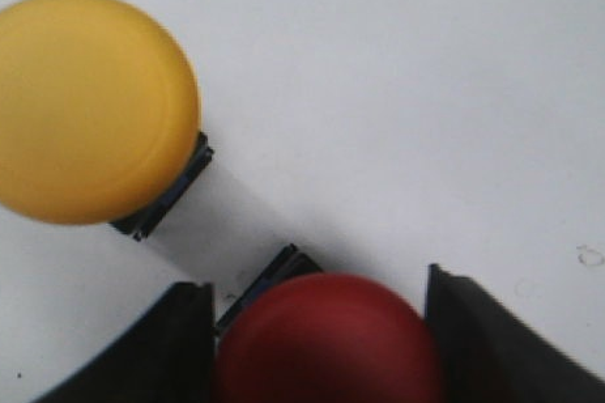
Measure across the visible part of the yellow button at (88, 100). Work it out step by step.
Actual span ≈ 3.8 cm
Endpoints: (3, 206), (153, 21)
Span in pixels = sqrt((153 - 3)^2 + (206 - 21)^2) = 238 px
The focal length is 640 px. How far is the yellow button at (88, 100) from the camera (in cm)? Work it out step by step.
Depth = focal length * actual span / span in pixels = 640 * 3.8 / 238 = 10.2 cm
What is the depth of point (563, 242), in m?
0.20
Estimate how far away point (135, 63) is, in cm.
10.4
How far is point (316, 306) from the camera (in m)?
0.10
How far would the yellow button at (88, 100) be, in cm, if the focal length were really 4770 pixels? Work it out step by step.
Depth = focal length * actual span / span in pixels = 4770 * 3.8 / 238 = 76.2 cm
